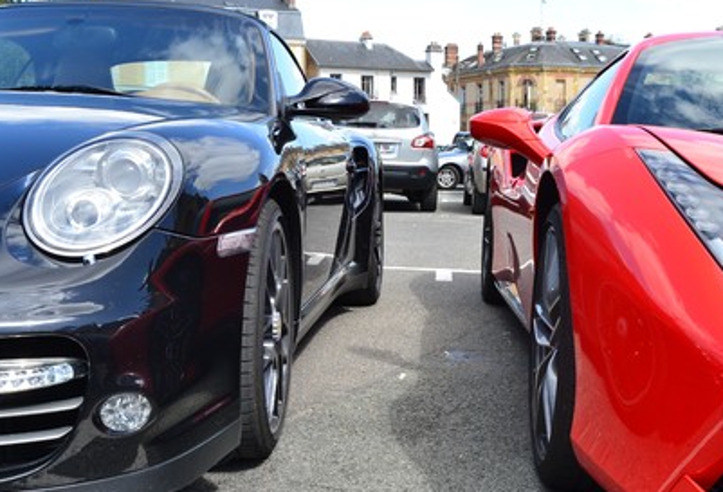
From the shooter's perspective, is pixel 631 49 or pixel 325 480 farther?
pixel 631 49

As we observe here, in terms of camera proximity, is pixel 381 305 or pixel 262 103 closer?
pixel 262 103

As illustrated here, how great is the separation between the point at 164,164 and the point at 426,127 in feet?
41.3

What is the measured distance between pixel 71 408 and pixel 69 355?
0.10 metres

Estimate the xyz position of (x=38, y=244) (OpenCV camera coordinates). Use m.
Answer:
(-0.65, 0.00, 2.08)

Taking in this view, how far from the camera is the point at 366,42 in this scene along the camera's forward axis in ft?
259

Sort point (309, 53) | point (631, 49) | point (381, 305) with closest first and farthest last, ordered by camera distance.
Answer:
point (631, 49)
point (381, 305)
point (309, 53)

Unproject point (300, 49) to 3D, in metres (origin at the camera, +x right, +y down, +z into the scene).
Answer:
(-4.48, -14.49, 74.81)

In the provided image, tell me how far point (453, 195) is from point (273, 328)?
17.4 meters

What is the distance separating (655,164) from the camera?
2132 mm

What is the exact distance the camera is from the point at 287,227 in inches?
123

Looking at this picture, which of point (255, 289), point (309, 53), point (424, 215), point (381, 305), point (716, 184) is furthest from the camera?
point (309, 53)

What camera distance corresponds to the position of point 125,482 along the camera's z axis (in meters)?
2.05

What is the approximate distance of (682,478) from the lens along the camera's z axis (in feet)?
5.82

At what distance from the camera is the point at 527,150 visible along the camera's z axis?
3360 mm

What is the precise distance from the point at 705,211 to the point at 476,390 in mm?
1899

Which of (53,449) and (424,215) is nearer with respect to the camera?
(53,449)

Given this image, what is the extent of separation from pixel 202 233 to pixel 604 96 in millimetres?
1427

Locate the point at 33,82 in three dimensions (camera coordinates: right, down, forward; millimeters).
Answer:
(-1041, -521, 3275)

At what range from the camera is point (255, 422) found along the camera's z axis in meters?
2.59

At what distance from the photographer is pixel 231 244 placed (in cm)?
241

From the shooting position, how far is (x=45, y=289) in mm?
2004

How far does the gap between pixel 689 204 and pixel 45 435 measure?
1357 mm
